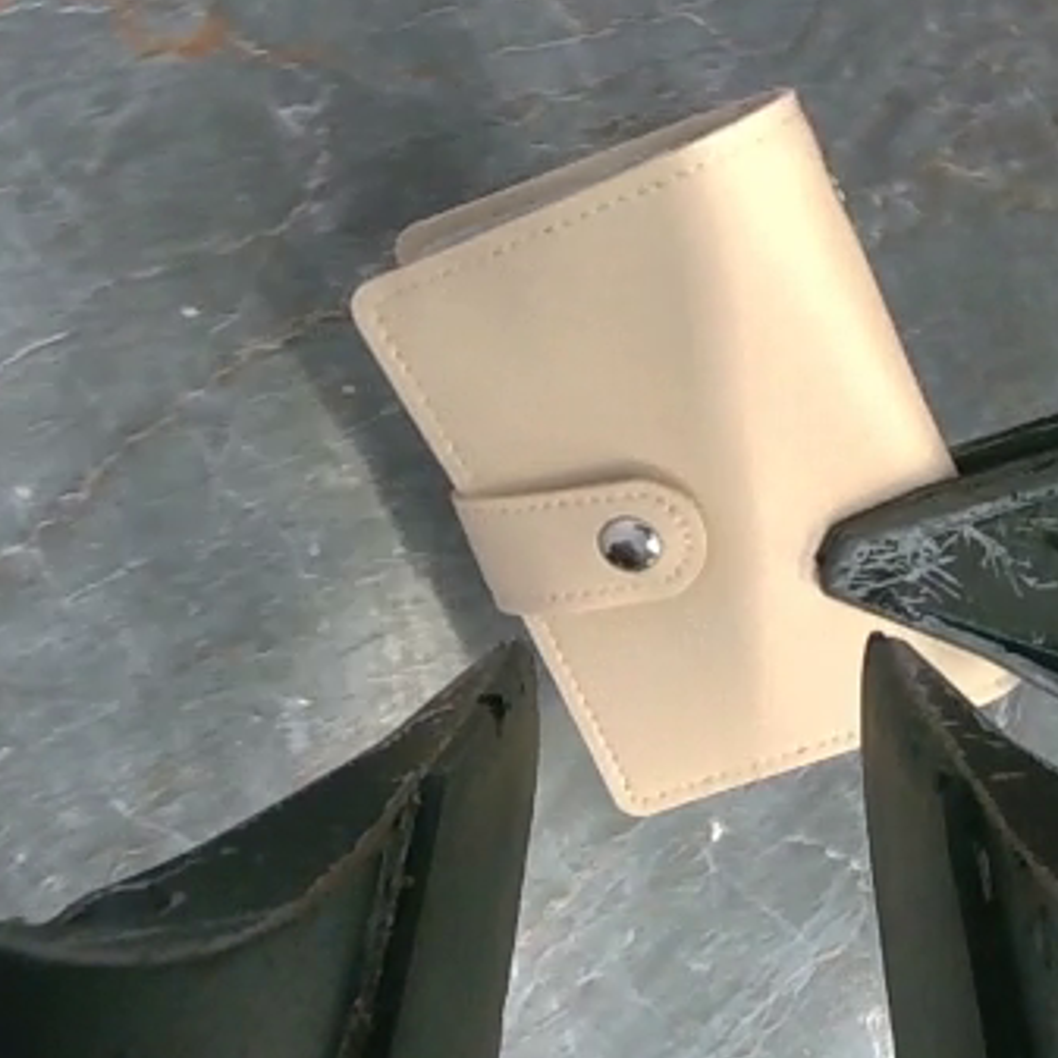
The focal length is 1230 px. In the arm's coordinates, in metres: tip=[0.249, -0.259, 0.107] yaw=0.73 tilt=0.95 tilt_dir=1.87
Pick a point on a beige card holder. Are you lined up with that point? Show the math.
Beige card holder: at (642, 350)
Where the gripper would land if lowered vertically: (444, 610)
Gap right in the image ≈ 0.011 m
Gap up in the image ≈ 0.044 m
Image right, in the arm's axes = (cos(yaw), sin(yaw)) = (cos(0.73), sin(0.73)) = (0.745, 0.667)
Image up, in the arm's axes = (-sin(yaw), cos(yaw)) = (-0.667, 0.745)
Move = gap right * image right + gap up * image up = 0.011 * (0.745, 0.667) + 0.044 * (-0.667, 0.745) = (-0.021, 0.040) m
Target = tip + move = (0.249, -0.259) + (-0.021, 0.040) = (0.228, -0.219) m
Length of the move = sqrt((-0.021)^2 + 0.040^2) = 0.045 m
Lined up (within 0.02 m)? 0.045 >= 0.02, so no
